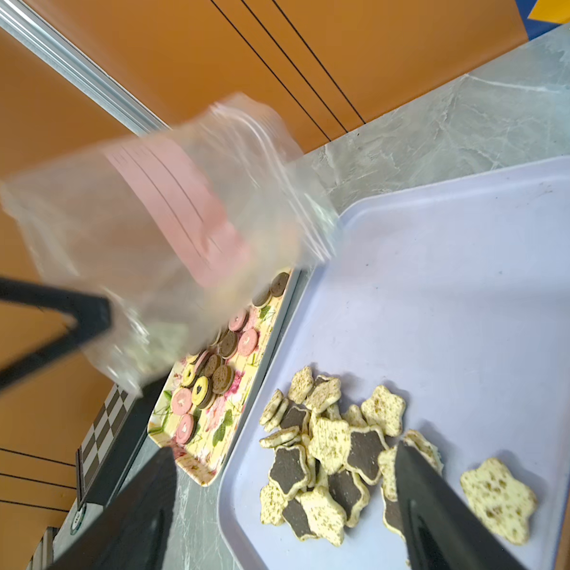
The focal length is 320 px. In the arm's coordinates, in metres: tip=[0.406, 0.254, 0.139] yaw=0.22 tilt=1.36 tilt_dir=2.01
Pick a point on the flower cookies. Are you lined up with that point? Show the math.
Flower cookies: pixel (333, 443)
Spot straight below the gripper: (465, 533)
Error right in the picture: about -0.060 m
Error up in the picture: about 0.049 m
Picture right, in the arm's axes = (cos(yaw), sin(yaw)) = (cos(0.22), sin(0.22)) = (0.976, 0.218)
Picture up, in the arm's axes = (-sin(yaw), cos(yaw)) = (-0.218, 0.976)
Move = error right * picture right + error up * picture up = -0.060 * (0.976, 0.218) + 0.049 * (-0.218, 0.976) = (-0.069, 0.035) m
Goal = tip + move = (0.406, 0.254) + (-0.069, 0.035) = (0.337, 0.289) m
Length of the move = sqrt((-0.069)^2 + 0.035^2) = 0.077 m
Lined up (within 0.02 m)? 0.077 >= 0.02, so no
